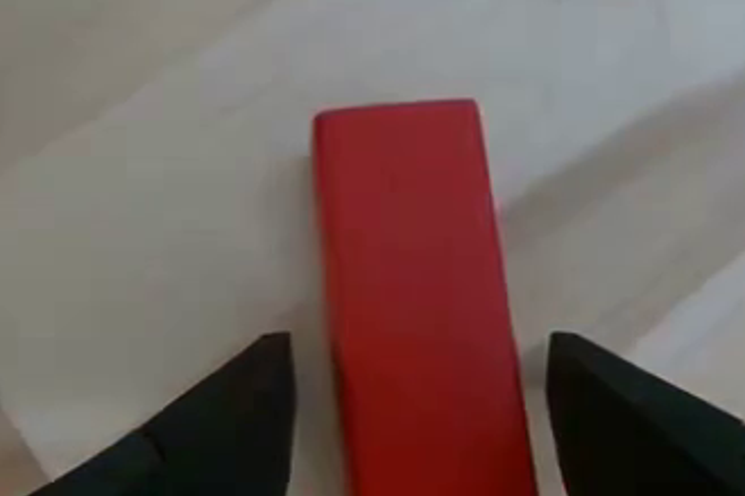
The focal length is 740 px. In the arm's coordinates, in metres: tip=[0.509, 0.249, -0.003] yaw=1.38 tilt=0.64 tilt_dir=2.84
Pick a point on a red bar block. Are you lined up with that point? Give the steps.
Red bar block: at (426, 395)
Going straight down, the gripper lands at: (429, 366)
Error right in the picture ≈ -0.003 m
Error up in the picture ≈ -0.005 m
Picture right, in the arm's axes = (cos(yaw), sin(yaw)) = (cos(1.38), sin(1.38)) = (0.190, 0.982)
Picture up, in the arm's axes = (-sin(yaw), cos(yaw)) = (-0.982, 0.190)
Move = error right × picture right + error up × picture up = -0.003 × (0.190, 0.982) + (-0.005) × (-0.982, 0.190) = (0.004, -0.004) m
New position = tip + move = (0.509, 0.249) + (0.004, -0.004) = (0.513, 0.245) m
Distance to move = √(0.004² + (-0.004)²) = 0.006 m
Lined up (within 0.02 m)? 0.006 < 0.02, so yes
